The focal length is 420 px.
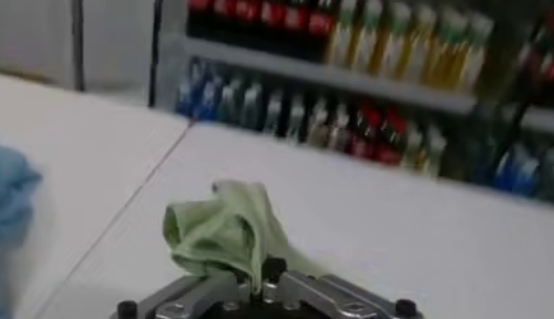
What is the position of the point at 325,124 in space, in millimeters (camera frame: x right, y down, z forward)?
(145, -109, 1337)

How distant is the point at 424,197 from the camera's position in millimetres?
551

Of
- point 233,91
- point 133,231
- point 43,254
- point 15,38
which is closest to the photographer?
point 43,254

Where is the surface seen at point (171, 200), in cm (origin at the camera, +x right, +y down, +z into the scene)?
(-11.2, 4.3, 43.2)

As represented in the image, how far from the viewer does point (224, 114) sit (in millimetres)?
1339

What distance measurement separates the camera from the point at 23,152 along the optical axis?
0.443 metres

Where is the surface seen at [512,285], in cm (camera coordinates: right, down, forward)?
(23.1, 12.4, 44.3)

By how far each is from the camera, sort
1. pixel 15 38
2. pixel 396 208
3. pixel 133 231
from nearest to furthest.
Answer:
pixel 133 231
pixel 396 208
pixel 15 38

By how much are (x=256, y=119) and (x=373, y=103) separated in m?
0.389

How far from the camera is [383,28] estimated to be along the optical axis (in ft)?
4.030

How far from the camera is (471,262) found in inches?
18.13

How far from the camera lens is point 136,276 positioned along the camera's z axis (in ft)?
1.106

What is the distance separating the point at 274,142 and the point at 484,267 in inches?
11.23

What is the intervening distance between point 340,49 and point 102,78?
1327mm

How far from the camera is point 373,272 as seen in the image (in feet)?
1.361

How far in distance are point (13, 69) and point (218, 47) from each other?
1.476 m

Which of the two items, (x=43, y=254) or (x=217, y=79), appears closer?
(x=43, y=254)

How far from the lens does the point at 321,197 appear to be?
50.1 centimetres

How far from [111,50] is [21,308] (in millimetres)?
1890

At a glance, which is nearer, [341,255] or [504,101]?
[341,255]

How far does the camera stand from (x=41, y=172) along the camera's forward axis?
421 millimetres

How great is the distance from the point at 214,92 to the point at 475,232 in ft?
3.225
